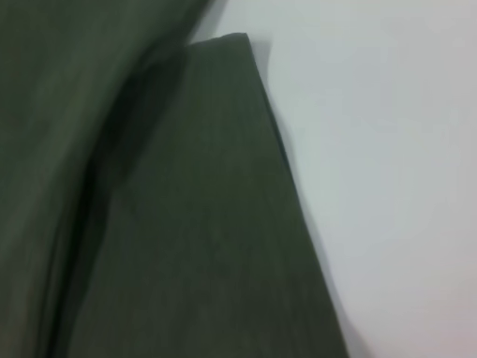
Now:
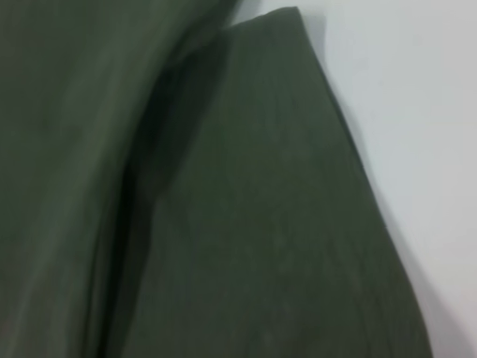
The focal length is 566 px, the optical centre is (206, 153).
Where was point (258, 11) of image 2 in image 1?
[213, 34]
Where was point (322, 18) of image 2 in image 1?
[268, 43]
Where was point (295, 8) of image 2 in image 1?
[245, 35]
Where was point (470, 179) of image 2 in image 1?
[377, 190]
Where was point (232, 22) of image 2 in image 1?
[191, 41]
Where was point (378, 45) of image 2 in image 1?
[312, 72]
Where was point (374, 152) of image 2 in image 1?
[301, 162]
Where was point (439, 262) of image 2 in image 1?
[346, 258]
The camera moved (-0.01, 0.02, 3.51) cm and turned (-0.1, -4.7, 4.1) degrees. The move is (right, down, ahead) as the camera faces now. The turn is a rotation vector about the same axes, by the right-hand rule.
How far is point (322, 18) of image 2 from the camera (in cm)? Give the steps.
In image 1: (268, 43)
Lens distortion: small
Without the rotation = (268, 43) rotated by (0.1, 4.7, -4.1) degrees = (307, 35)
Shift in y = 35 - 18 = 17 px
Pixels from centre = 35 - 153 = -118 px
Depth = (focal length * move down - pixels from centre * move ahead) / shift = (566 * 0.02 - (-118) * 3.51) / 17 = (11.32 - (-414.18)) / 17 = 425.5 / 17 = 25.0 cm
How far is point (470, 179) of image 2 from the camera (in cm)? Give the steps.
In image 1: (377, 190)
Lens distortion: small
Without the rotation = (377, 190) rotated by (0.1, 4.7, -4.1) degrees = (431, 176)
Shift in x = 431 - 470 = -39 px
Pixels from centre = 431 - 206 = 225 px
Depth = (focal length * move right - pixels from centre * move ahead) / shift = (566 * (-0.01) - 225 * 3.51) / (-39) = (-5.66 - 789.75) / (-39) = -795.41 / (-39) = 20.4 cm
